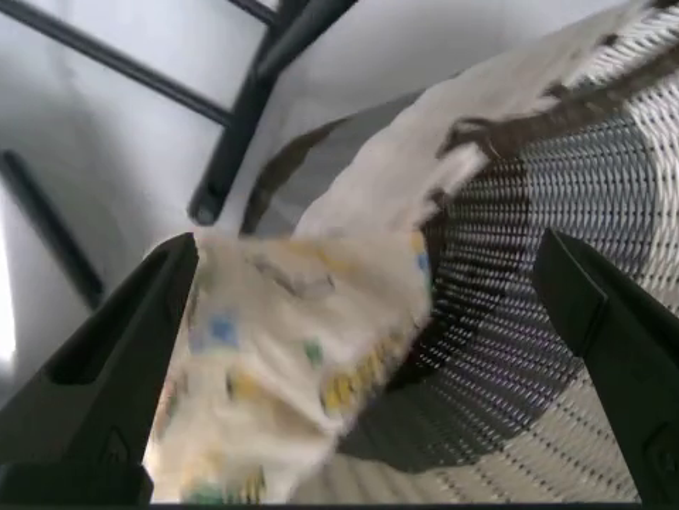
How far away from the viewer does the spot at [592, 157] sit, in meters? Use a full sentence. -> The spot at [592, 157] has a depth from the camera of 0.501 m.
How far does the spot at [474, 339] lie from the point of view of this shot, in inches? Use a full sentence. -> Relative to the camera, the spot at [474, 339] sits at a depth of 23.1 in.
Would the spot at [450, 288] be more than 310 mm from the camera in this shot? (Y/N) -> Y
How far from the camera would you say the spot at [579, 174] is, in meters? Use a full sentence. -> In camera coordinates, the spot at [579, 174] has a depth of 0.528 m.
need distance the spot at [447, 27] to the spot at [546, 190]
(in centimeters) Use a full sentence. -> Measured point to point, the spot at [447, 27] and the spot at [546, 190] are 29.1 cm apart.
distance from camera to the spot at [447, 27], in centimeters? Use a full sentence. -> The estimated depth of the spot at [447, 27] from the camera is 67.6 cm.
